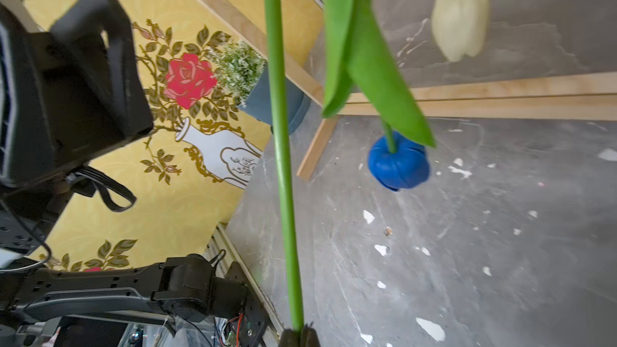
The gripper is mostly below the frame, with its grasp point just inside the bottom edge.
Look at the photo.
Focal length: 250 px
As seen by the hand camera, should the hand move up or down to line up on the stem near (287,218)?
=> up
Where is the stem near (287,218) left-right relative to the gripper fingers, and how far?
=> 0.3 cm left
